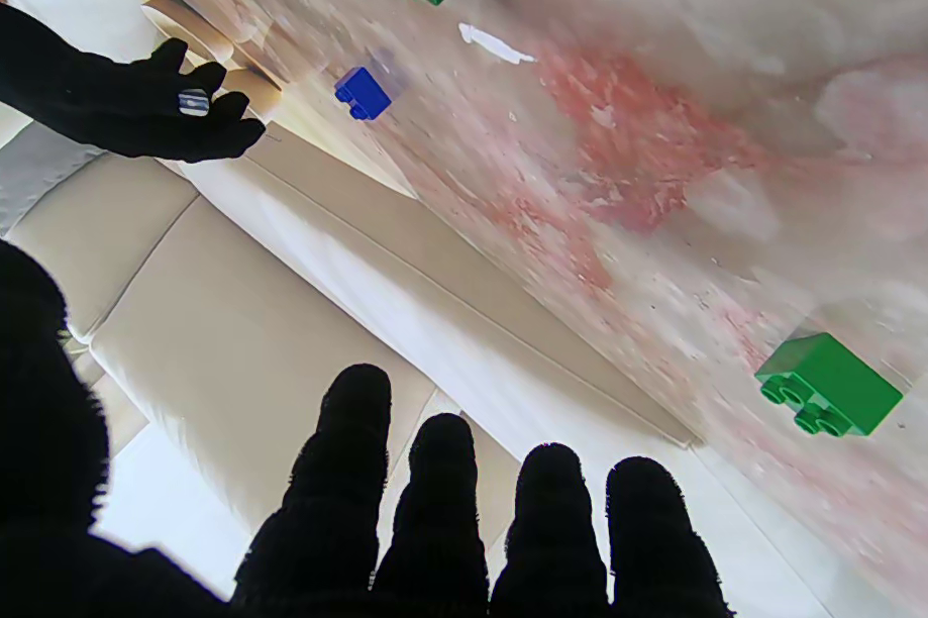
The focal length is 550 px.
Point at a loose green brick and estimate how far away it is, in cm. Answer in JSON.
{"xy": [829, 386], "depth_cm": 19.2}
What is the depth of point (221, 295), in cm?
59.1
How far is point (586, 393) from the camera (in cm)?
48.9
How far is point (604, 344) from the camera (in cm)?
45.0
